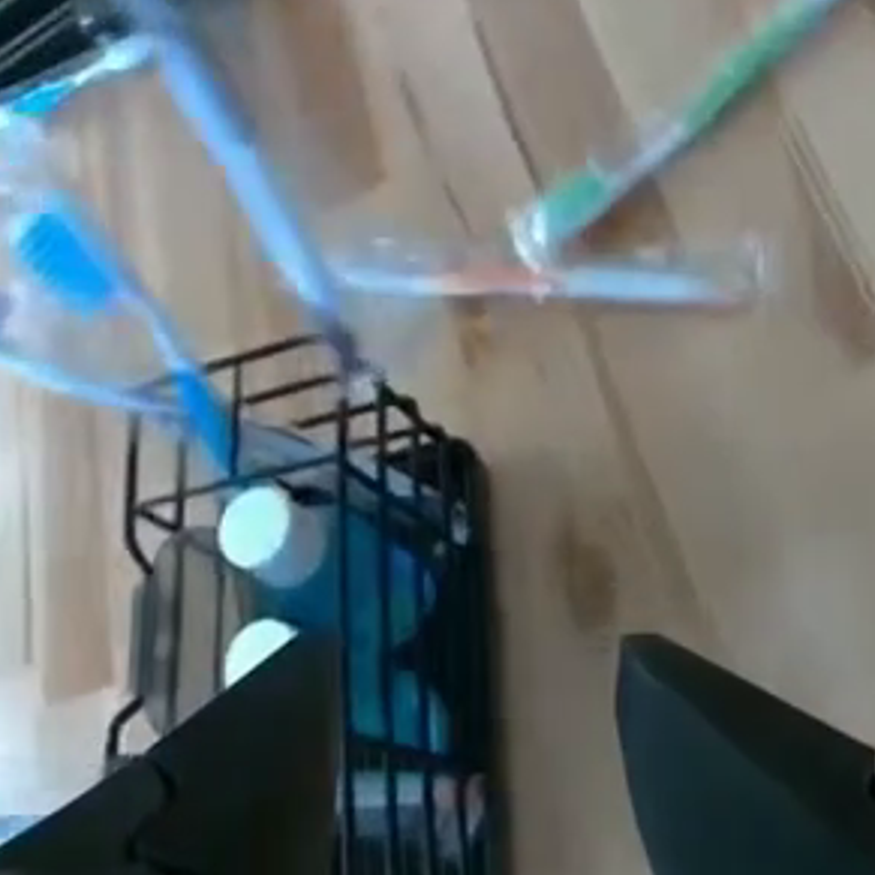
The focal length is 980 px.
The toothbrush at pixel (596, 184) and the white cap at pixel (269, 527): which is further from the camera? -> Ranking the toothbrush at pixel (596, 184) and the white cap at pixel (269, 527) by depth, the farther comes out as the toothbrush.
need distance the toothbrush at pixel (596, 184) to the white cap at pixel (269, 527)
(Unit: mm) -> The vector from the toothbrush at pixel (596, 184) to the white cap at pixel (269, 527) has a length of 186mm.
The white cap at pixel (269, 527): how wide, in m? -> From the image, the width of the white cap at pixel (269, 527) is estimated at 0.028m.
